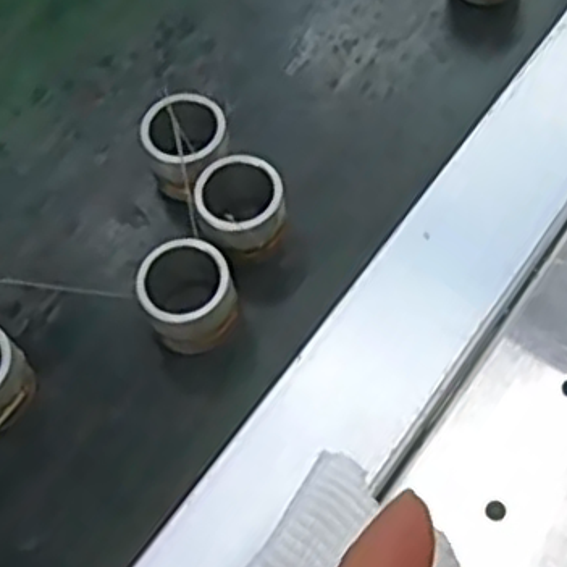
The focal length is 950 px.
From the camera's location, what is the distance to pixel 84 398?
264 mm

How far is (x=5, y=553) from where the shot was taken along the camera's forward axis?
24.9cm

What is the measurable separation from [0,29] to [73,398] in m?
0.140

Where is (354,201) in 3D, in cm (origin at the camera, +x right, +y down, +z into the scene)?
(2.2, -2.6, 29.3)

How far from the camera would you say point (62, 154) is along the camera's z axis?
303 millimetres

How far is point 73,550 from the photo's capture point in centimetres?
25.0

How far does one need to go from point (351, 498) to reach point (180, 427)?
5.5 cm

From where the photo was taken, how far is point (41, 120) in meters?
0.310

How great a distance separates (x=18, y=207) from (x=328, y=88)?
0.346ft

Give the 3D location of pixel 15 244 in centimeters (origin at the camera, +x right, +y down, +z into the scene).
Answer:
(-8.0, -1.2, 28.7)

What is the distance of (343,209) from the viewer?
29.2 centimetres

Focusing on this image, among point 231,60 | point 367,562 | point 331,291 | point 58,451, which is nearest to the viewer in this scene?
point 367,562

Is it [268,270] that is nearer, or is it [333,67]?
[268,270]

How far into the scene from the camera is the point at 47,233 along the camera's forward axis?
0.288m

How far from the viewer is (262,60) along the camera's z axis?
0.313 metres

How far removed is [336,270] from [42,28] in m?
0.137

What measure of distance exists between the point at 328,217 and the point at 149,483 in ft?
0.309

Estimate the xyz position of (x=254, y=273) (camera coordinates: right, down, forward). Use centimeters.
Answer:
(-0.8, -0.3, 27.6)

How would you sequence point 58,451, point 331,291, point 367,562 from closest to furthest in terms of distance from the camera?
1. point 367,562
2. point 58,451
3. point 331,291

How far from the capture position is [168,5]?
0.326 meters

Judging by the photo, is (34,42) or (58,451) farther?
(34,42)

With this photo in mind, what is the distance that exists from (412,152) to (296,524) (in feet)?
0.416

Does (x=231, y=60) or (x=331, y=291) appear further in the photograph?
(x=231, y=60)
